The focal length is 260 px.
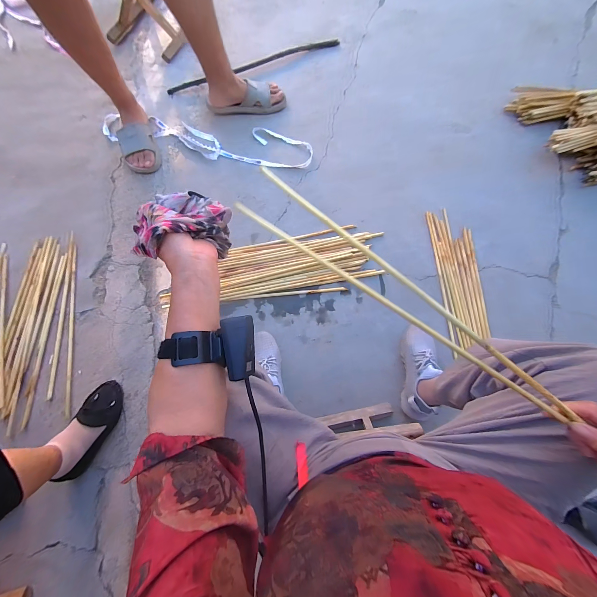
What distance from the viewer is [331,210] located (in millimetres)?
844

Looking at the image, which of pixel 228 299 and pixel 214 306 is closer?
pixel 214 306

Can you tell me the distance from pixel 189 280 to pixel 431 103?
1.029 meters

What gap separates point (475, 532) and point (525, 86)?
1210 mm

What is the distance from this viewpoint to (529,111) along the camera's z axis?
83.1cm

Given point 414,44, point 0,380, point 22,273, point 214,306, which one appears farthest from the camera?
point 414,44

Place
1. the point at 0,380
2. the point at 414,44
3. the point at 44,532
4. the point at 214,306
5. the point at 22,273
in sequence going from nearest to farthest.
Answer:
1. the point at 214,306
2. the point at 44,532
3. the point at 0,380
4. the point at 22,273
5. the point at 414,44

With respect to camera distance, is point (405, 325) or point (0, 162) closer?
point (405, 325)

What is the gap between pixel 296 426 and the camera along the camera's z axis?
41.8cm

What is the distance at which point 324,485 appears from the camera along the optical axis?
10.08 inches

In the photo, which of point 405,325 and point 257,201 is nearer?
point 405,325

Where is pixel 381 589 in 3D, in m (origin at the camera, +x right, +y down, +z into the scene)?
(0.053, 0.186, 0.168)

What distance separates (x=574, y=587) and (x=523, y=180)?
3.241 feet

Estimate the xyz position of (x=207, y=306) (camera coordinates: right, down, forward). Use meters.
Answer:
(-0.106, 0.009, 0.309)

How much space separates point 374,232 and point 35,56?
4.500 ft

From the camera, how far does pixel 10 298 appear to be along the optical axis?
2.583ft

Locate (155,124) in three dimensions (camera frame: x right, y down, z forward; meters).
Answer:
(-0.483, -0.588, 0.892)

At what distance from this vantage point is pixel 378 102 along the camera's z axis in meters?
0.910

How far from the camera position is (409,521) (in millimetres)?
220

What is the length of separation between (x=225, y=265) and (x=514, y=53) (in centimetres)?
114.7

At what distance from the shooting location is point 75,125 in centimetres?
89.6

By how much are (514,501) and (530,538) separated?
3.2 cm

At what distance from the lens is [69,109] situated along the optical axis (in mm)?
910
